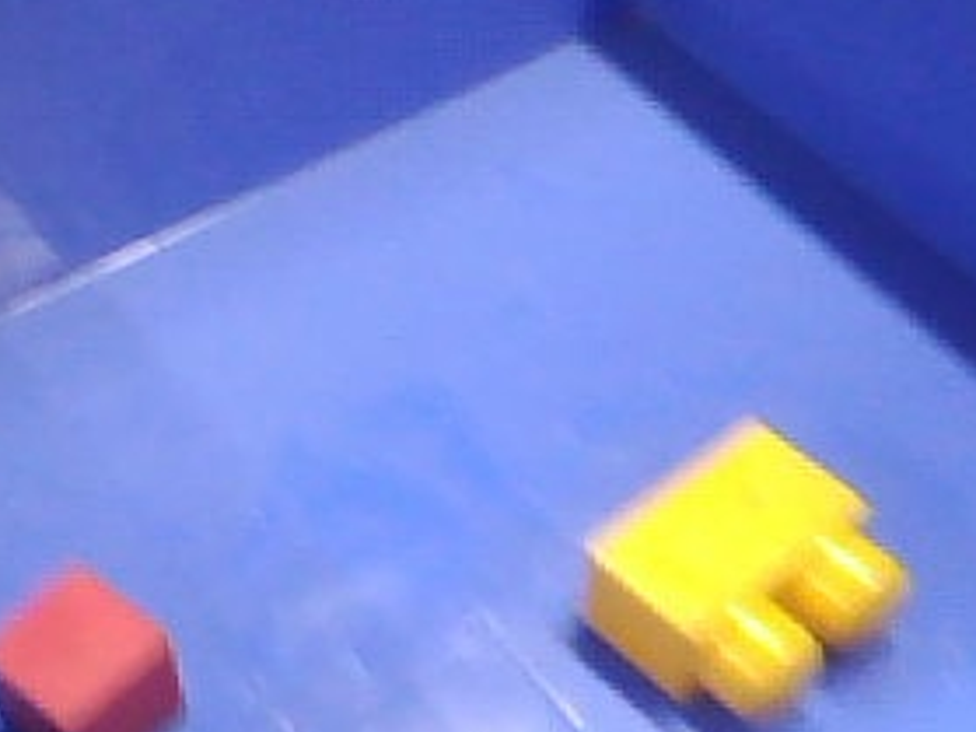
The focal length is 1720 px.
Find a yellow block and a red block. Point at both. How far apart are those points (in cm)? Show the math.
Yellow block: pixel (736, 569), depth ≈ 41.5 cm
Red block: pixel (78, 667), depth ≈ 41.4 cm
Gap across the image ≈ 16.0 cm
Depth gap = 41.5 − 41.4 = 0.1 cm
Total distance = √(gap across the image² + depth gap²) = √(16.0² + 0.1²) = 16.0 cm
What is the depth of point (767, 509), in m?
0.423
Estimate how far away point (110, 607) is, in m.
0.422
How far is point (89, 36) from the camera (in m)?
0.480
